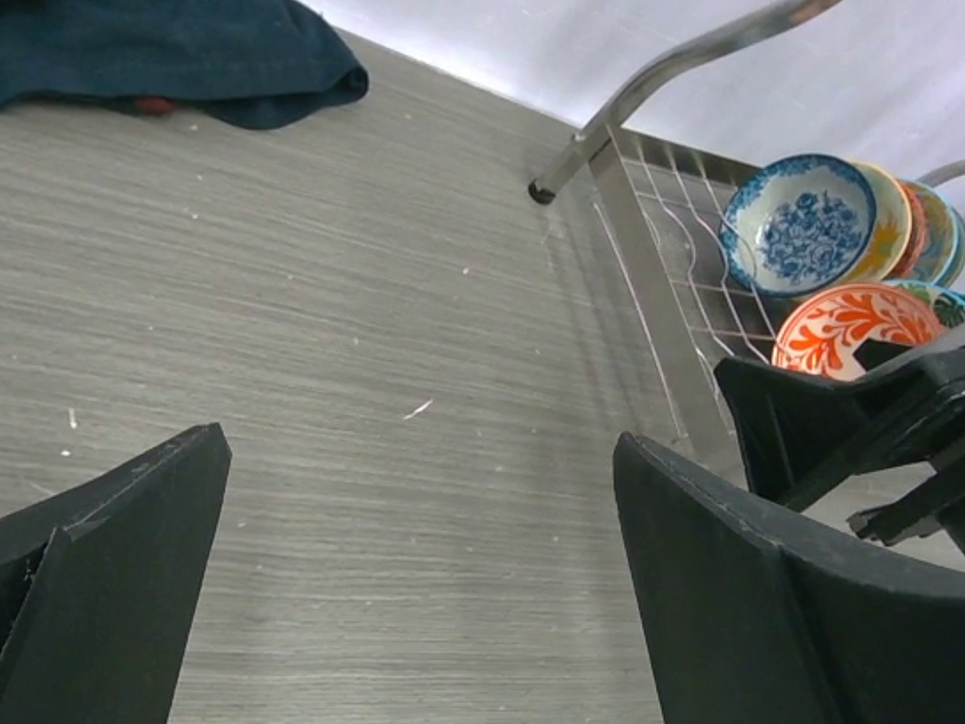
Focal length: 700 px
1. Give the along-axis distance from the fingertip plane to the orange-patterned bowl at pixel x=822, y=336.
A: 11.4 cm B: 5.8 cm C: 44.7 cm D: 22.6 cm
D
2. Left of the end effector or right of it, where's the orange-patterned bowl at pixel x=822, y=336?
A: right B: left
A
